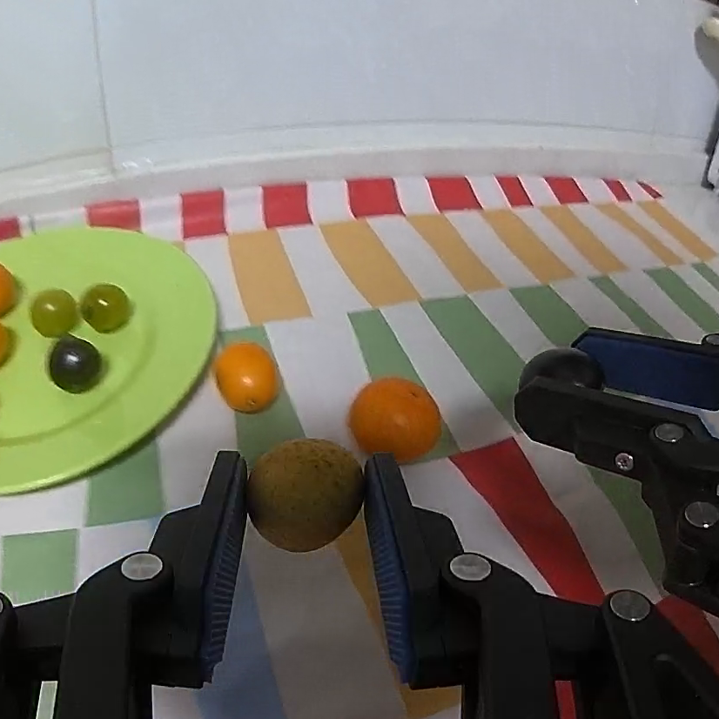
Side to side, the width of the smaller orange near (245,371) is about 2.9cm.
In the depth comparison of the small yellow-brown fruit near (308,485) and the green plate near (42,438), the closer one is the small yellow-brown fruit.
